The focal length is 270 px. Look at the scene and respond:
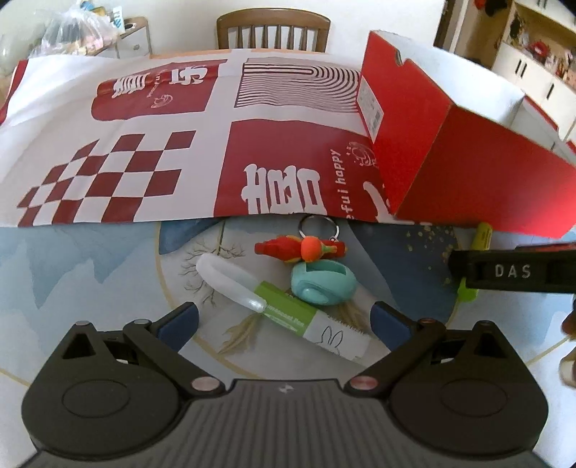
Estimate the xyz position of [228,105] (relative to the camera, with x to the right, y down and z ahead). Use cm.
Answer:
(-6.8, -16.2, 29.2)

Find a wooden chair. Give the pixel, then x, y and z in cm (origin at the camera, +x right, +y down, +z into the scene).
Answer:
(273, 18), at (-4.8, -88.6, 80.8)

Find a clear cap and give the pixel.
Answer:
(231,280)

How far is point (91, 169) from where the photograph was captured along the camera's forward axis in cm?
22.1

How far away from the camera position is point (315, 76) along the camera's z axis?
0.35 meters

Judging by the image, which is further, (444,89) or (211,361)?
(444,89)

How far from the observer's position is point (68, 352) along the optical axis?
0.199ft

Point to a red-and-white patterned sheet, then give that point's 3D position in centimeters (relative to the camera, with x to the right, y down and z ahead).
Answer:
[143,143], at (-15.1, -10.2, 24.6)

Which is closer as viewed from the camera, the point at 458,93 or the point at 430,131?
the point at 430,131

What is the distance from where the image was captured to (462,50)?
1885 millimetres

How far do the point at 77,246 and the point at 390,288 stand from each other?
244 millimetres

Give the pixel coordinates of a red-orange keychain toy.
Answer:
(302, 248)

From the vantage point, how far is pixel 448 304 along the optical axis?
0.549 ft

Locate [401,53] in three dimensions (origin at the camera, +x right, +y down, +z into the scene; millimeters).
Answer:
(145, -233, 254)

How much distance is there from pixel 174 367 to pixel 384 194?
0.695 feet

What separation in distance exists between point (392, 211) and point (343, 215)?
4.5cm

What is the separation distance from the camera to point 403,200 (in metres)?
0.19

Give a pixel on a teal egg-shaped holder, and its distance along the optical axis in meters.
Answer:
(322, 284), 0.146 meters

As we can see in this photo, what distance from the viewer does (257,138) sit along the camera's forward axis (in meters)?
0.25

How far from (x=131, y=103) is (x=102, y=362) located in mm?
374

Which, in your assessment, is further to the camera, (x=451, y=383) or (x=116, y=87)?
(x=116, y=87)

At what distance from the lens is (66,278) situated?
0.16 metres
